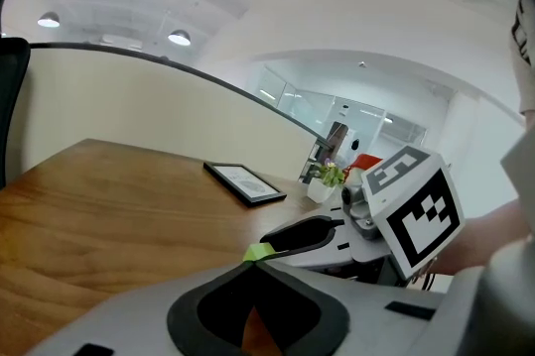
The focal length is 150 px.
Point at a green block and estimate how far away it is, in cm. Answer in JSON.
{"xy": [257, 253], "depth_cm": 16.3}
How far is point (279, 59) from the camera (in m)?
2.175
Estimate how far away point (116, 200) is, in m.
0.179
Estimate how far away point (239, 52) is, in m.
2.653
